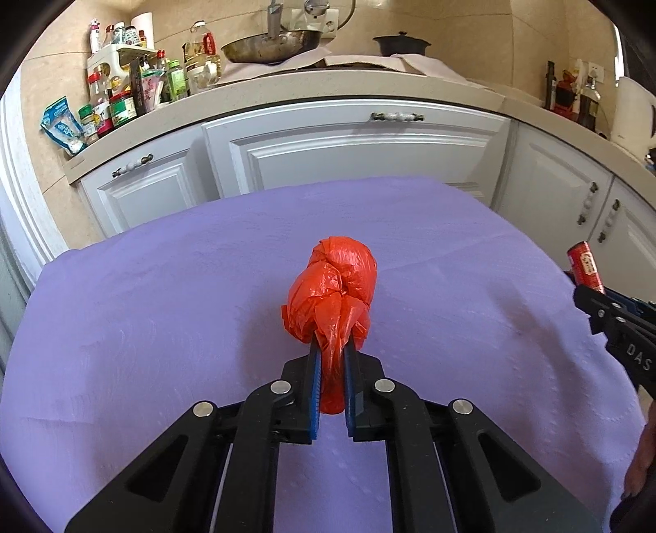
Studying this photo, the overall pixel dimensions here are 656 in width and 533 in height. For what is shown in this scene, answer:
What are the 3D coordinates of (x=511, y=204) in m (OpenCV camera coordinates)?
(0.568, -0.223, 0.623)

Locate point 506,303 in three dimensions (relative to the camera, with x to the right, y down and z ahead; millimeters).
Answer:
(149, 24, 175)

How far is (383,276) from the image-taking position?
0.206m

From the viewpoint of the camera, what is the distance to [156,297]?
20.0 centimetres

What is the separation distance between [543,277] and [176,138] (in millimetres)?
654

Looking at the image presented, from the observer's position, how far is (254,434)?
0.183 ft

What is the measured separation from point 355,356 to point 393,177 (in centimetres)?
32.0

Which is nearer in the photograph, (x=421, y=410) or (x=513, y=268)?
(x=421, y=410)

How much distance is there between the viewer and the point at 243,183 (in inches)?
19.10

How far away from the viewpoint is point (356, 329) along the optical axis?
0.120 m

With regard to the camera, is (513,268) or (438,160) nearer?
(513,268)

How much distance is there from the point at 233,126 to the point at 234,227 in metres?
0.269

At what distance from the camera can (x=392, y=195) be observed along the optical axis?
0.308 metres

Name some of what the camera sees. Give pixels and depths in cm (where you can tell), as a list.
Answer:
- red bag (332,291): 12.6 cm
- bench run white cabinets (349,152): 49.0 cm
- wok (271,45)
- black pot (402,43)

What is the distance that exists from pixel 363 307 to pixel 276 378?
7.5cm

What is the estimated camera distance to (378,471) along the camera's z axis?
10.3 cm

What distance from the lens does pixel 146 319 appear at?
0.181 m

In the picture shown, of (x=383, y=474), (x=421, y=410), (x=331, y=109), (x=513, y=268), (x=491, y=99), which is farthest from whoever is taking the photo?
(x=491, y=99)
